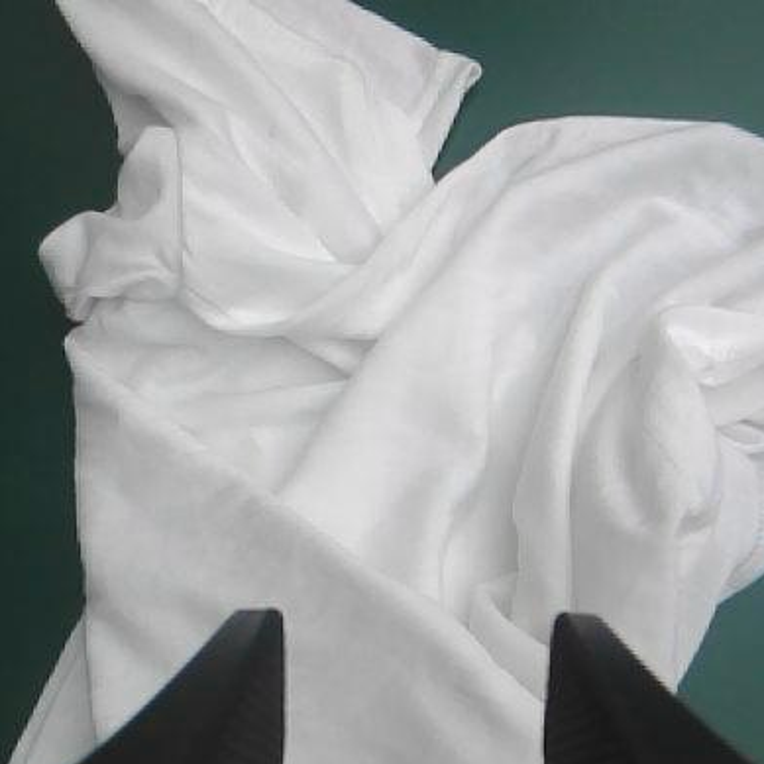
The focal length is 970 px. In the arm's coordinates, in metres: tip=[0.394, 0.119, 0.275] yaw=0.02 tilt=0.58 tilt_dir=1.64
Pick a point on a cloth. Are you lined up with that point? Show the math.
Cloth: pixel (403, 411)
Going straight down, the gripper lands at: (425, 658)
Gap right in the picture ≈ -0.007 m
Gap up in the picture ≈ 0.077 m
Picture right, in the arm's axes = (cos(yaw), sin(yaw)) = (cos(0.02), sin(0.02)) = (1.000, 0.020)
Picture up, in the arm's axes = (-sin(yaw), cos(yaw)) = (-0.020, 1.000)
Move = gap right × picture right + gap up × picture up = -0.007 × (1.000, 0.020) + 0.077 × (-0.020, 1.000) = (-0.009, 0.077) m
Target = tip + move = (0.394, 0.119) + (-0.009, 0.077) = (0.385, 0.196) m
Distance to move = √((-0.009)² + 0.077²) = 0.078 m
Lined up (within 0.02 m)? 0.078 ≥ 0.02, so no
